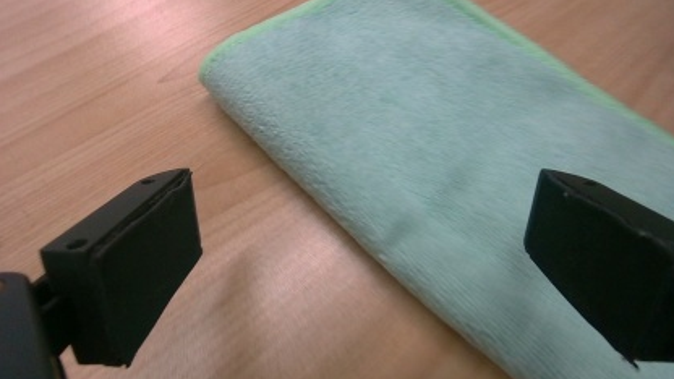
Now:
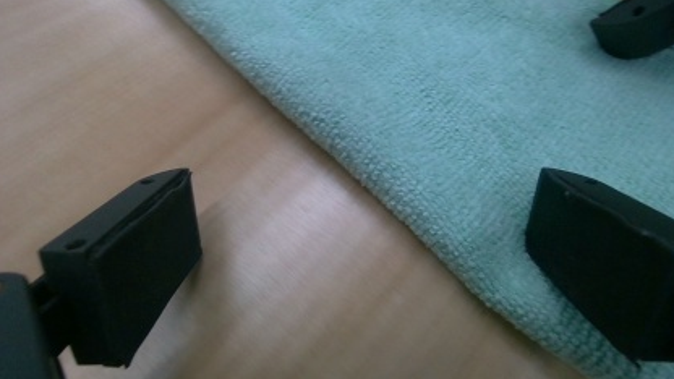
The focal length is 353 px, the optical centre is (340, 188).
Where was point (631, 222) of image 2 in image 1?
on the gripper
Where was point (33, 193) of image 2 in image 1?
out of view
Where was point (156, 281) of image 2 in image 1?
on the gripper
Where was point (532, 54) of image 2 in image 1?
out of view
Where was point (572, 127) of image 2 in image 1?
out of view
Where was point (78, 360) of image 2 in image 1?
on the gripper
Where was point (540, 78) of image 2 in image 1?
out of view
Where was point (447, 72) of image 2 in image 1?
hidden
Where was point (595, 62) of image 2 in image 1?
out of view
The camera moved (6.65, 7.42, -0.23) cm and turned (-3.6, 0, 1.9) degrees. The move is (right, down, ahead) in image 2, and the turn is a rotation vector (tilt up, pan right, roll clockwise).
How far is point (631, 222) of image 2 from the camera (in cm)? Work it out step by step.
Match in image 1: it moves with the camera, so can't triangulate
Estimated depth: about 6.2 cm
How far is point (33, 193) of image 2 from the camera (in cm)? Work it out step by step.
Match in image 1: out of view, so can't triangulate
Estimated depth: about 10.3 cm
